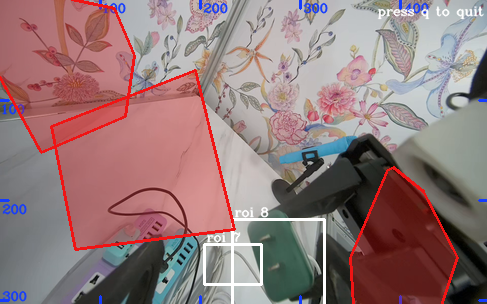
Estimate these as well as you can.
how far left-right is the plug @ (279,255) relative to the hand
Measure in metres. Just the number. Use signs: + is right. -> 0.020
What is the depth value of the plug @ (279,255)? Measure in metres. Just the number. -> 0.089
